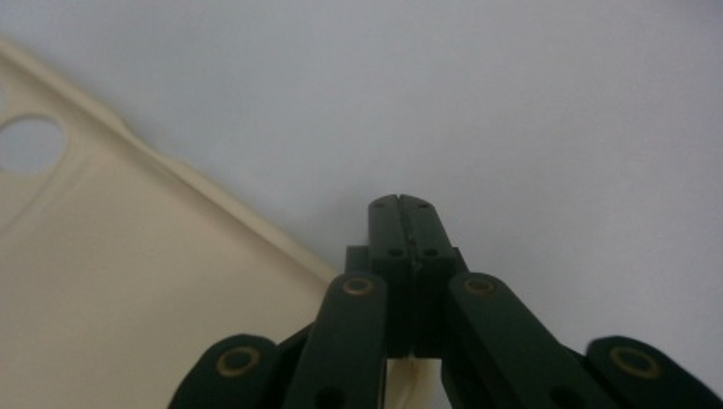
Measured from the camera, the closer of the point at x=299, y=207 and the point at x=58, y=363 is the point at x=58, y=363.
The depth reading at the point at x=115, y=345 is eight centimetres.
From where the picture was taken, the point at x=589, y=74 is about sixteen centimetres away.
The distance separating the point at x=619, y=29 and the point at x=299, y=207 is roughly seventeen centimetres.
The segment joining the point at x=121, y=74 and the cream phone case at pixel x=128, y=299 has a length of eight centimetres.
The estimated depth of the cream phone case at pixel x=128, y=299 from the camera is eight centimetres.
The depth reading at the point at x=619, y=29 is seventeen centimetres.
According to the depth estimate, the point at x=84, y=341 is eight centimetres from the camera.
